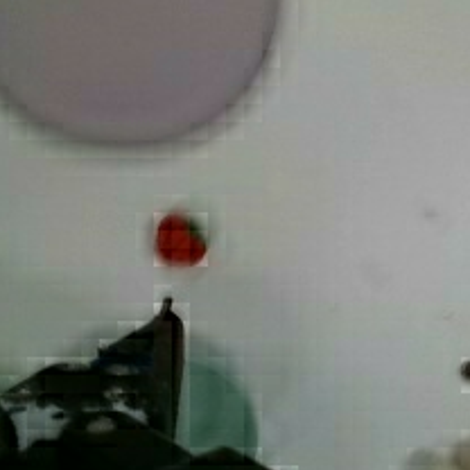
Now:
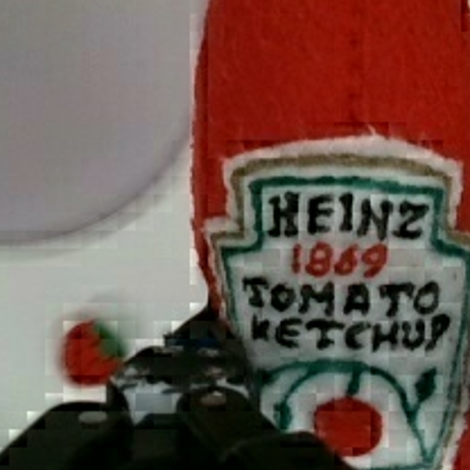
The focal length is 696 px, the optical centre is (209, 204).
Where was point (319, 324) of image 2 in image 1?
out of view
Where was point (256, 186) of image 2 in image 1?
out of view
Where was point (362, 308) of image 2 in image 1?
out of view
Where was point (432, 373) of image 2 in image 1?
out of view
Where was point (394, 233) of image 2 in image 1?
out of view
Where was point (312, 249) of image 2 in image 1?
out of view
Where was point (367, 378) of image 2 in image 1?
out of view
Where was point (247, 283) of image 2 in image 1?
out of view
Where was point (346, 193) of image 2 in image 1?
out of view
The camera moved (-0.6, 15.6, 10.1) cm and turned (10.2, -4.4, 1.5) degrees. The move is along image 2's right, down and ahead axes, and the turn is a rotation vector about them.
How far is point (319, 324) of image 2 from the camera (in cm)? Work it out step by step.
Match in image 1: out of view, so can't triangulate
Estimated depth ≈ 13.1 cm
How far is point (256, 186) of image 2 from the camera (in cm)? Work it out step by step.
Match in image 1: out of view, so can't triangulate
Estimated depth ≈ 12.5 cm
